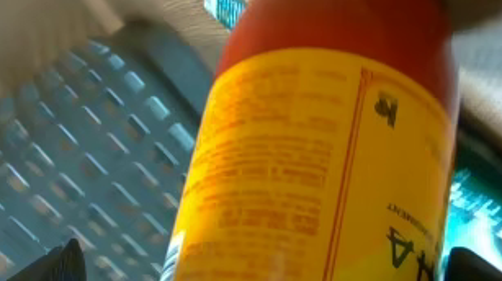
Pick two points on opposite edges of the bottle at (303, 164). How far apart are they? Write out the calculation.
True size: about 5.1 cm
Endpoints: (196, 151), (449, 183)
Size in the image = sqrt((449 - 196)^2 + (183 - 151)^2) = 255 px
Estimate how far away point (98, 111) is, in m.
0.419
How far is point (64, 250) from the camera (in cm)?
8.9
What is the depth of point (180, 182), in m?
0.440
